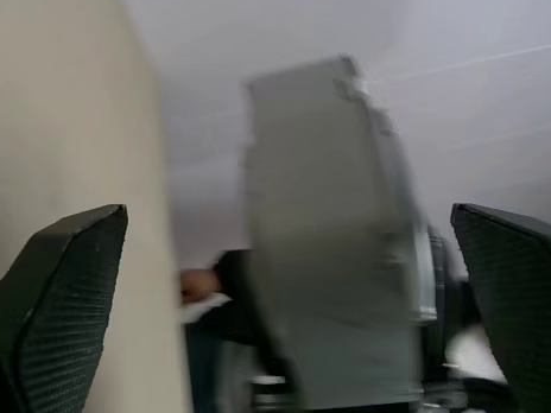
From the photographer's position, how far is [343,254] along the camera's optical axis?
88 millimetres

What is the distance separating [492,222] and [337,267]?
30 mm

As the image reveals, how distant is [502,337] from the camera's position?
3.50 inches

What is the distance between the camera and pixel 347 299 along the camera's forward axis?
0.09m

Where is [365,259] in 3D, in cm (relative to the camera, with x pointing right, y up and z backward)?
(1.6, -1.0, -8.9)

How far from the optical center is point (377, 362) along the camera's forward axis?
10.5cm

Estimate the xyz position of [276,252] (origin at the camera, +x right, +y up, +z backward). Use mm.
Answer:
(0, -8, -87)

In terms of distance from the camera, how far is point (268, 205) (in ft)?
0.30

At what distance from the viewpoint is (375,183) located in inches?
3.56

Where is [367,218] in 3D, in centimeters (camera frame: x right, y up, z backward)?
(1.7, -0.2, -8.7)

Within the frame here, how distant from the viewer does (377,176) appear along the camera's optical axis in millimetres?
91

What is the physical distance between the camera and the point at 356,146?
0.314 ft

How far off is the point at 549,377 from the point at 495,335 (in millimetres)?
16

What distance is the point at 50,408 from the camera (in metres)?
0.06

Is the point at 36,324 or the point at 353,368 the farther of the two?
the point at 353,368

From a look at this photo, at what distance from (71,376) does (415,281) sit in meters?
0.06

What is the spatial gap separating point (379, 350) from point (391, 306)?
0.01 m

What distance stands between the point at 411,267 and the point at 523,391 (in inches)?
1.04
